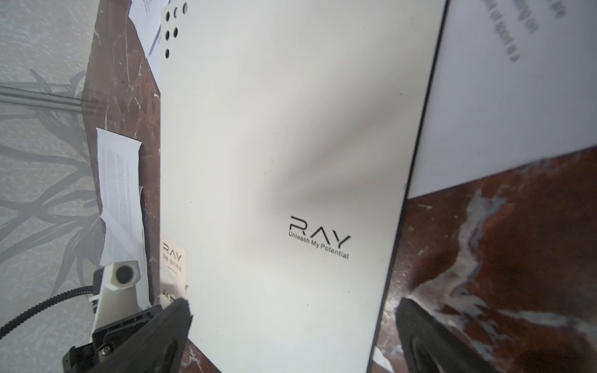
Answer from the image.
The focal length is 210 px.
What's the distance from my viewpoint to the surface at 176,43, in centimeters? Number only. 22.5
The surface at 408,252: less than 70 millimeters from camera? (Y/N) N
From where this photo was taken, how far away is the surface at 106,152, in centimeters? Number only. 46.7
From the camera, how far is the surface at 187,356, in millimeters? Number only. 280
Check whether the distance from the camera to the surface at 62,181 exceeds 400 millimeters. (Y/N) Y
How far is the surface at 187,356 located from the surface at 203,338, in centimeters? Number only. 8.3
